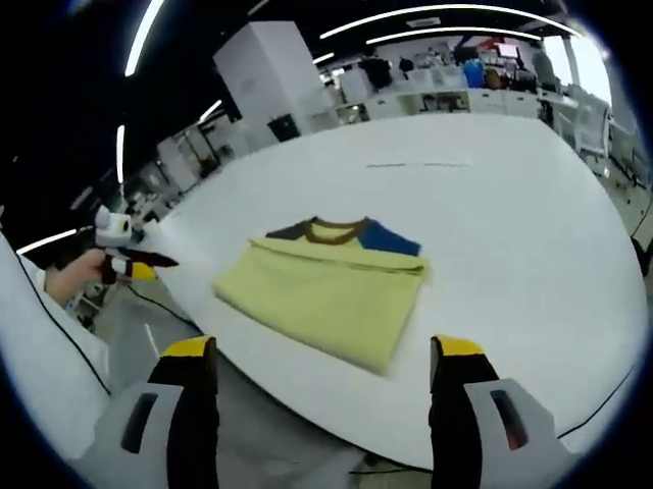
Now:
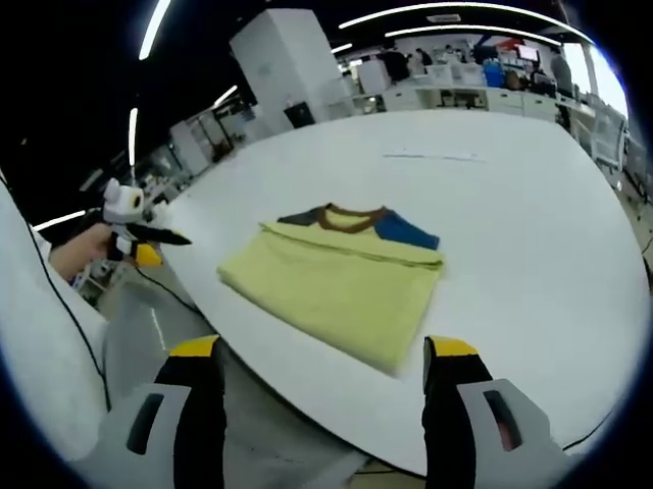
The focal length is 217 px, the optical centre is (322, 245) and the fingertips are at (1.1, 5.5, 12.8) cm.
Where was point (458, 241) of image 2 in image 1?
[442, 247]
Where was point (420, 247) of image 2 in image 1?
[402, 254]
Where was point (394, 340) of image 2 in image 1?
[382, 344]
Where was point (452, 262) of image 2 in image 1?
[434, 267]
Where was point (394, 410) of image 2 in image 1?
[388, 408]
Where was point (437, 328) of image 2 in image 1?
[424, 330]
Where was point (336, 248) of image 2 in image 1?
[322, 259]
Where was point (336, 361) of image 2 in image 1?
[328, 365]
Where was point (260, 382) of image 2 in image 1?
[255, 387]
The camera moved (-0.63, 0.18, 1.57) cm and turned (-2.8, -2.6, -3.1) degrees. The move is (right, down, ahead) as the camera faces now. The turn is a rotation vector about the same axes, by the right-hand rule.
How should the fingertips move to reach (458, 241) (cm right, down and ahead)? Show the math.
Same point in image 1: (442, 247)
Lens distortion: too large to triangulate
Depth ≈ 26.2 cm
Right of the camera ≈ 19.1 cm
Down from the camera ≈ -0.4 cm
Offset = (right, down, depth) - fingertips = (19.1, -0.4, 26.2) - (1.1, 5.5, 12.8) = (18.0, -5.9, 13.4) cm
Between the fingers? no
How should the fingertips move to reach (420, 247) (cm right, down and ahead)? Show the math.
Same point in image 1: (402, 254)
Lens distortion: small
With the camera's turn undone = (402, 254) rotated by (2.8, 2.6, 3.1) degrees = (413, 248)
Shift in x = 413 - 420 = -7 px, too small to triangulate
Depth ≈ 27.4 cm
Right of the camera ≈ 13.3 cm
Down from the camera ≈ 0.3 cm
Offset = (right, down, depth) - fingertips = (13.3, 0.3, 27.4) - (1.1, 5.5, 12.8) = (12.2, -5.2, 14.6) cm
Between the fingers? no
